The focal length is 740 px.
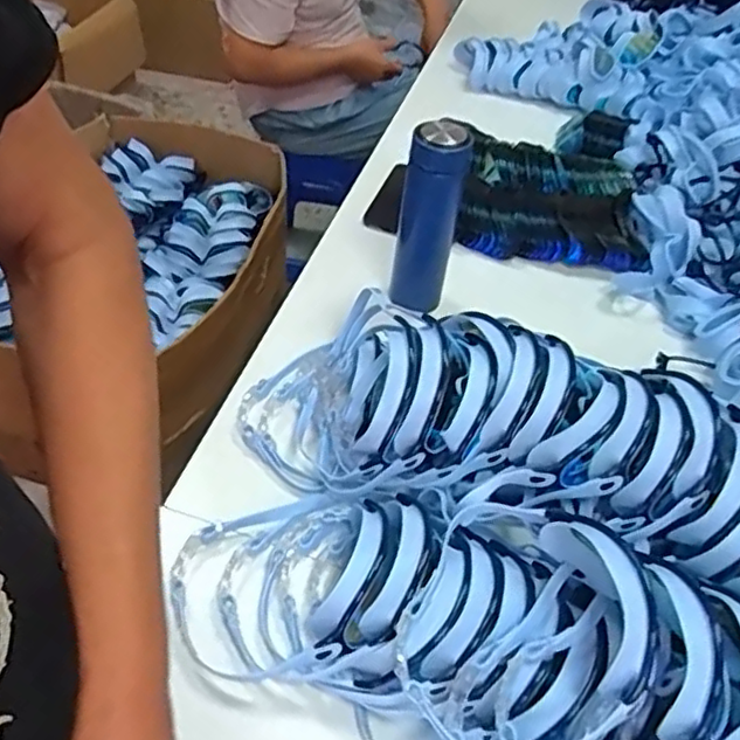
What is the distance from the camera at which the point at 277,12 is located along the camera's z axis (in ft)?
4.635

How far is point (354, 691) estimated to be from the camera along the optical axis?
569 mm

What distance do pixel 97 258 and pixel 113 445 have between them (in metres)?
0.096

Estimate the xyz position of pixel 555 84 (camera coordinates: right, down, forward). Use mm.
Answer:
(336, -522, 1352)

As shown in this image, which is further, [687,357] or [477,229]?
[477,229]

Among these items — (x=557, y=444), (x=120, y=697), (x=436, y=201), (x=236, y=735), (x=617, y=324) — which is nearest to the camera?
(x=120, y=697)

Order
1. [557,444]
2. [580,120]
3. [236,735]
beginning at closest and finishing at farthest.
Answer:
1. [236,735]
2. [557,444]
3. [580,120]

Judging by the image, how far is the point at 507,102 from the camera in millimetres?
1365

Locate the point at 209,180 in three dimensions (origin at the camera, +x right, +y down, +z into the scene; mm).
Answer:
(-277, -327, 1253)

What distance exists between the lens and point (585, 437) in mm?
656

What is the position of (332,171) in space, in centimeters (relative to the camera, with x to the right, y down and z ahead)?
(-9.2, -48.2, 177.2)

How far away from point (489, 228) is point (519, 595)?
56.3cm

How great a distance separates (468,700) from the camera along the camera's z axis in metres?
0.552

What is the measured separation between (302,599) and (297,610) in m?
0.010

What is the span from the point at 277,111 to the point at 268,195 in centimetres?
57.4

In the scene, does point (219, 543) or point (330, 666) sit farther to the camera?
point (219, 543)

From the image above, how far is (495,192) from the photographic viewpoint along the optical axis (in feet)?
3.586

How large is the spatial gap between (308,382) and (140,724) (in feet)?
1.521

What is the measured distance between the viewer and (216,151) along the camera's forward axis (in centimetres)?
122.1

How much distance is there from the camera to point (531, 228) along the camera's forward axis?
101.9 cm

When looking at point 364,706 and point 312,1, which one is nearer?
point 364,706

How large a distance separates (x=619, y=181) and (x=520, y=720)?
2.638 ft

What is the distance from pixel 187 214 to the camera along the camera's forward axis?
114.0 cm
